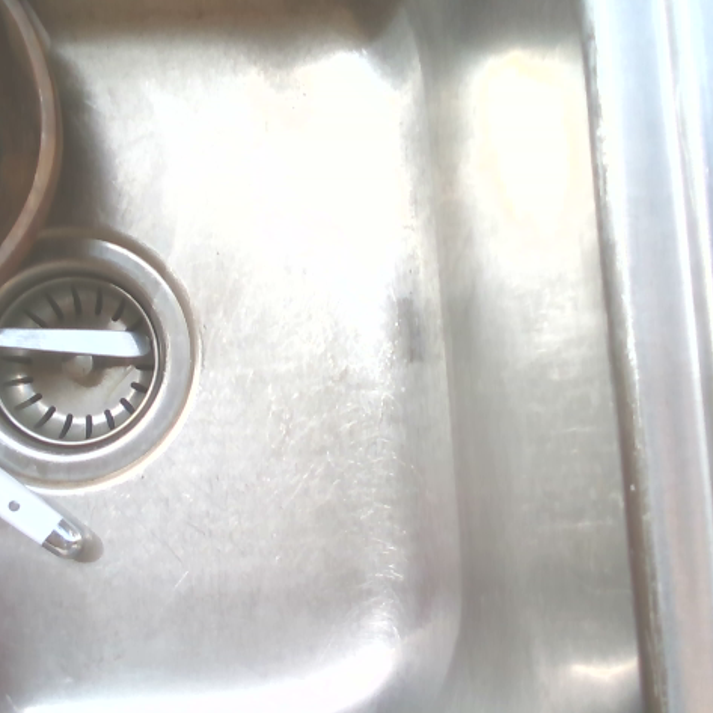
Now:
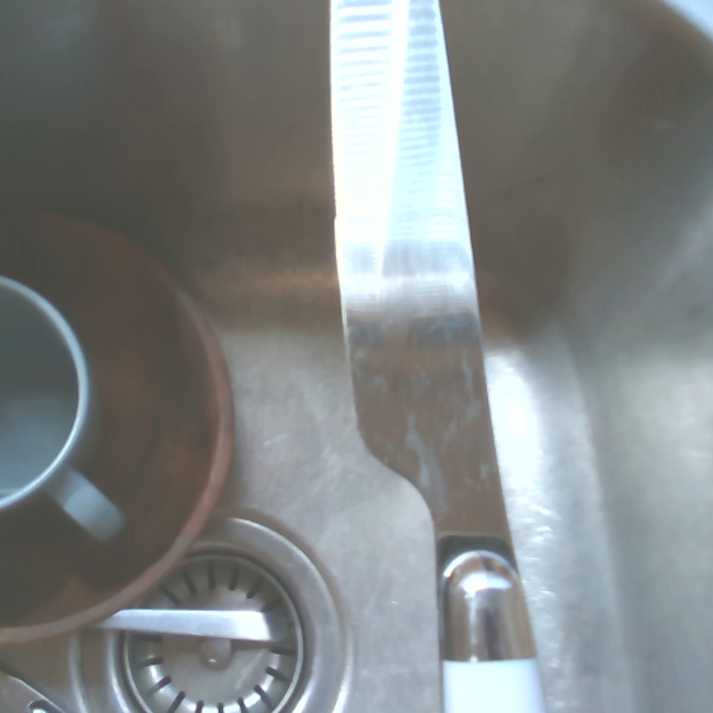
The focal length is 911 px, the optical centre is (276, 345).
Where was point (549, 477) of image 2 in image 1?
[395, 177]
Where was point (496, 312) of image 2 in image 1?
[348, 15]
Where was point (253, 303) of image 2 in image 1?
[95, 16]
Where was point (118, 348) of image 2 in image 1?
out of view
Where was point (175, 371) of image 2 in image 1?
[9, 83]
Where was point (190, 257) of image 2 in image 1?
out of view
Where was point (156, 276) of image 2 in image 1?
out of view
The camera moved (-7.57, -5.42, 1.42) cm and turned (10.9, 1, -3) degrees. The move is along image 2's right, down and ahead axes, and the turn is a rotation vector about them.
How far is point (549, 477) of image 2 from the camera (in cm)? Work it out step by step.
Match in image 1: (395, 177)
Lens distortion: small
Corrected for the turn = (395, 177) rotated by (-10.9, -1, 3) degrees = (381, 358)
Shift in x = 381 − 549 = -168 px
Pixels from centre = 381 − 276 = 105 px
Depth = (focal length × move right − pixels from centre × move ahead) ÷ shift = (911 × (-7.57) − 105 × 1.42) ÷ (-168) = (-6896.27 − 149.1) ÷ (-168) = -7045.37 ÷ (-168) = 41.9 cm
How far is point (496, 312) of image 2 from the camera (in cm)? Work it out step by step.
Match in image 1: (348, 15)
Lens distortion: small
Corrected for the turn = (348, 15) rotated by (-10.9, -1, 3) degrees = (341, 204)
Shift in x = 341 − 496 = -155 px
Pixels from centre = 341 − 276 = 65 px
Depth = (focal length × move right − pixels from centre × move ahead) ÷ shift = (911 × (-7.57) − 65 × 1.42) ÷ (-155) = (-6896.27 − 92.3) ÷ (-155) = -6988.57 ÷ (-155) = 45.1 cm
